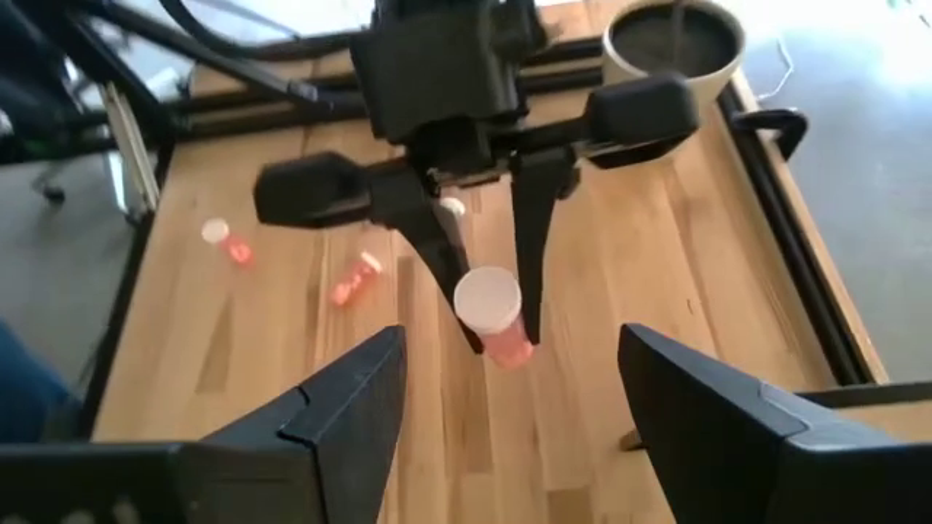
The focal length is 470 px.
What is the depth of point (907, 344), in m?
1.24
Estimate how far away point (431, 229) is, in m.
0.21
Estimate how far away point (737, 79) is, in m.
0.59
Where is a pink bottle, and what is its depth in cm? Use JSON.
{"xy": [487, 296], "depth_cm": 18.0}
